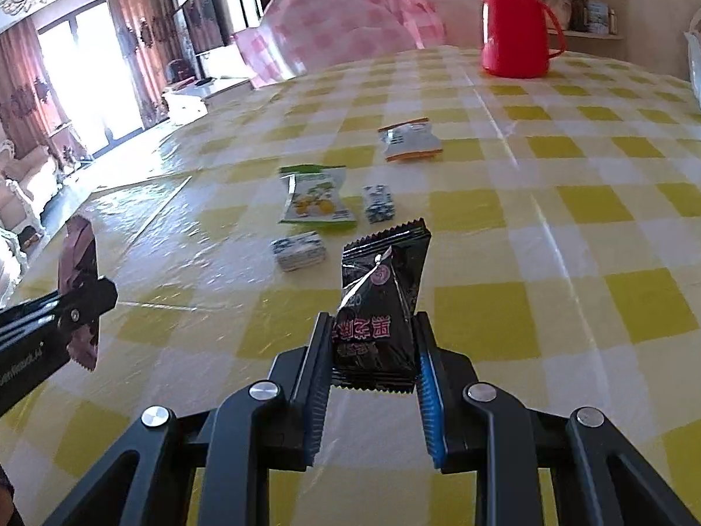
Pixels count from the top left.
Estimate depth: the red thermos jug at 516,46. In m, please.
0.541

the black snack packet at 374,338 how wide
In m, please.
0.024

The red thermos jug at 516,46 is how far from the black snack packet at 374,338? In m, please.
0.627

